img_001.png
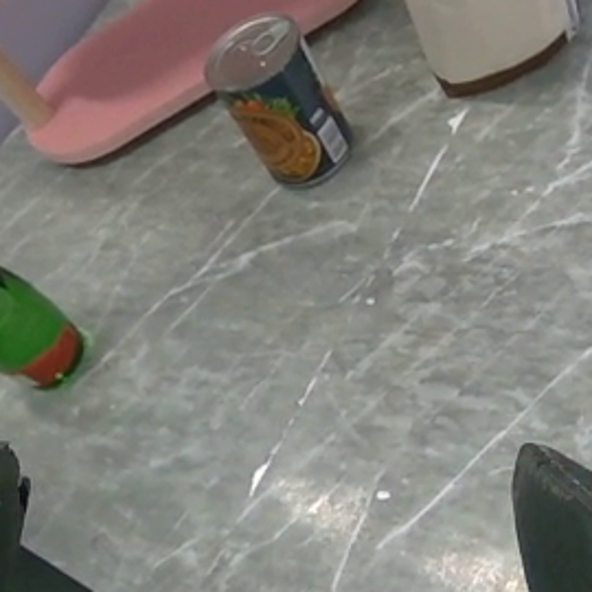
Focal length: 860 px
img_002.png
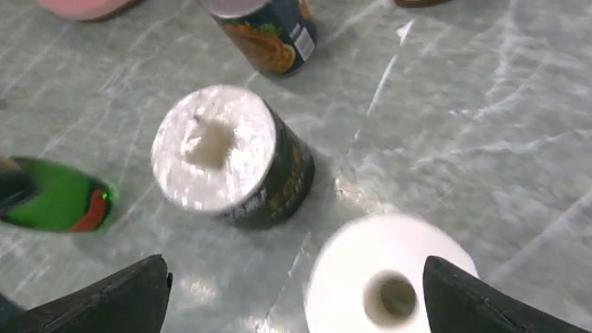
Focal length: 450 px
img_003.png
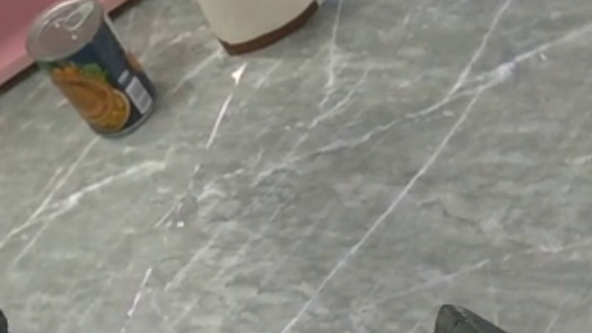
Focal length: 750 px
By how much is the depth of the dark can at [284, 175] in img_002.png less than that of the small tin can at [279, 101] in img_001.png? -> 257 mm
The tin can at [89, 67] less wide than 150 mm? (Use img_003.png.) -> yep
